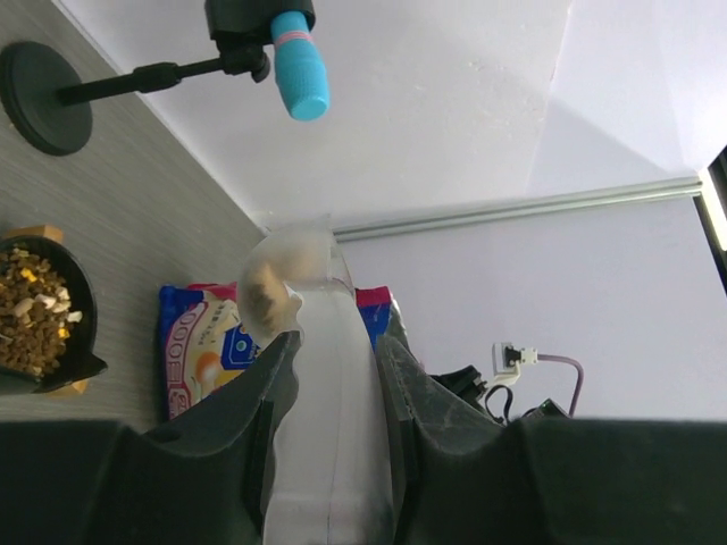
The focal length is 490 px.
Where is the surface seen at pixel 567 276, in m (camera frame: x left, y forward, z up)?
(-0.430, 1.053, -0.008)

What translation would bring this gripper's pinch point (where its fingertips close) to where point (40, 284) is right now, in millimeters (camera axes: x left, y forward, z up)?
(264, 251, 9)

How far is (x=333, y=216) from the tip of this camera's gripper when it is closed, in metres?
0.967

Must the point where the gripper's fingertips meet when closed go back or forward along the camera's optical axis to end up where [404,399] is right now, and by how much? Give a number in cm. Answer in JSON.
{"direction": "back", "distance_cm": 5.1}

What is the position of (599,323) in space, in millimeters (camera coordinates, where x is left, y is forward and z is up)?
(-475, 1007, -102)

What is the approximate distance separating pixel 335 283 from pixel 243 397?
0.088 meters

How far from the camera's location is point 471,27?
2.139ft

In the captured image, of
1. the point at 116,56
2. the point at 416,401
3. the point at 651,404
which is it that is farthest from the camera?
the point at 651,404

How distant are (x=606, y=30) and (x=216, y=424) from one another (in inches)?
31.00

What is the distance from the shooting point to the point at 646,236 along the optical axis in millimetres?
1056

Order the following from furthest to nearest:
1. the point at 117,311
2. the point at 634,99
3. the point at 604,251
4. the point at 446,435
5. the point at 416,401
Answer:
the point at 604,251, the point at 634,99, the point at 117,311, the point at 416,401, the point at 446,435

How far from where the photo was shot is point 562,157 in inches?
38.19

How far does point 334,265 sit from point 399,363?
73 mm

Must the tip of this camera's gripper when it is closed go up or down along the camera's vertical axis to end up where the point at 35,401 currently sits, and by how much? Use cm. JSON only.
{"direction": "down", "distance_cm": 9.8}

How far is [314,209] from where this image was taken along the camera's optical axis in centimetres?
106.5

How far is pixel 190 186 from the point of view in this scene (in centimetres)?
77.8

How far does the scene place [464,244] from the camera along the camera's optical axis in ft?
3.663

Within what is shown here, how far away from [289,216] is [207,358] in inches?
22.70

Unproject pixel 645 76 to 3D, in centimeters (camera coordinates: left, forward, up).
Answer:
(-43.9, 77.7, 30.6)

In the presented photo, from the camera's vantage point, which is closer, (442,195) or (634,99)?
(634,99)

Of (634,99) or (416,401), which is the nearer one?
(416,401)

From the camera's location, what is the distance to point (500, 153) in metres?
0.935

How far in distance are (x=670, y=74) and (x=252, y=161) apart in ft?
2.270

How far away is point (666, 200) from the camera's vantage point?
1081 mm

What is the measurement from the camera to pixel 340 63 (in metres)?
0.684

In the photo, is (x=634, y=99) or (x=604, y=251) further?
(x=604, y=251)

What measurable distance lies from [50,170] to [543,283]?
91.4cm
